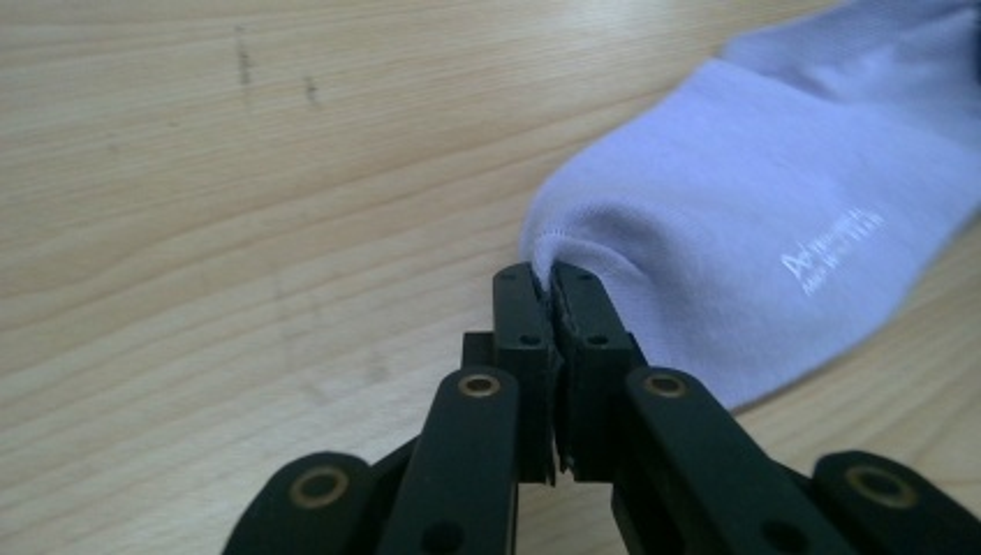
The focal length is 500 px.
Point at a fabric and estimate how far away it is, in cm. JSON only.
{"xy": [762, 211], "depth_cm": 13.2}
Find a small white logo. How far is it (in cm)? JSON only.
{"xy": [813, 262], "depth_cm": 12.3}
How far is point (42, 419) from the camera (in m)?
0.12
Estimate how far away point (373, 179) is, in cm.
15.4
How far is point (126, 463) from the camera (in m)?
0.12
